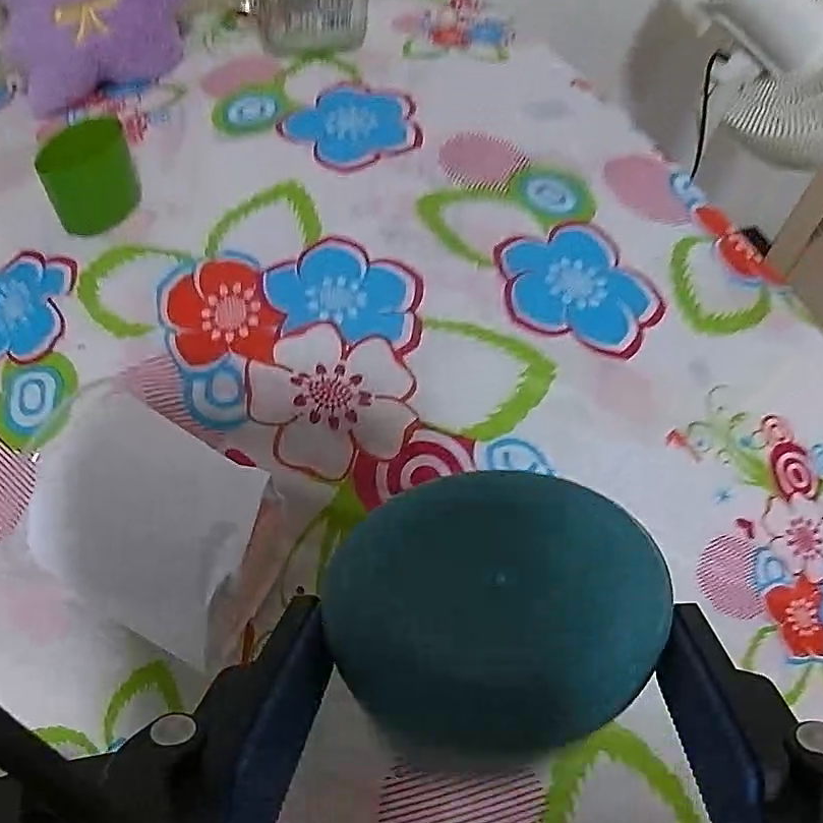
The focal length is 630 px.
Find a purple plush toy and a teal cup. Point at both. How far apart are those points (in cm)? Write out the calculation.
Purple plush toy: pixel (68, 1), depth ~ 25.4 cm
Teal cup: pixel (492, 611), depth ~ 9.5 cm
Gap across the image ~ 41.2 cm
Depth gap = 25.4 - 9.5 = 15.9 cm
Distance = sqrt(gap across the image**2 + depth gap**2) = sqrt(41.2**2 + 15.9**2) = 44.2 cm
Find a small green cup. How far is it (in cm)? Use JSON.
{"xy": [85, 167], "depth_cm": 23.6}
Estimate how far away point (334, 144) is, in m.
0.321
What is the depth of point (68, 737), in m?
0.171
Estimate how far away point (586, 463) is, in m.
0.251
